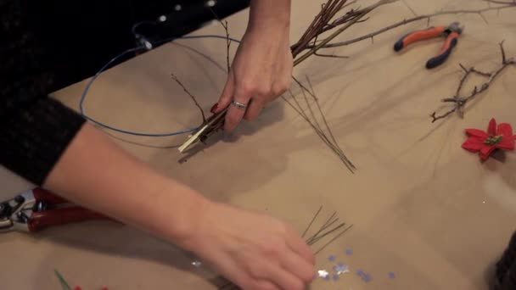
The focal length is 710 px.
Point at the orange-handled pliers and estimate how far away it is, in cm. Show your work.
Pixel: (434, 34)
Endpoints: (394, 46), (462, 32)
Size in pixels = √((462 - 394)² + (46 - 32)²) = 69 px
True size ≈ 10.8 cm
Distance = focal length × true size / size in pixels = 710 × 10.8 / 69 = 111.1 cm
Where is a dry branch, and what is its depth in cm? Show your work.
Pixel: (476, 90)
Endpoints: (432, 122), (506, 56)
Size in pixels = √((506 - 432)² + (122 - 56)²) = 99 px
True size ≈ 14.3 cm
Distance = focal length × true size / size in pixels = 710 × 14.3 / 99 = 102.6 cm
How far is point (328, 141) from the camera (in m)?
0.976
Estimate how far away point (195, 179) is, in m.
0.926
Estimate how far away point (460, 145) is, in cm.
97.1
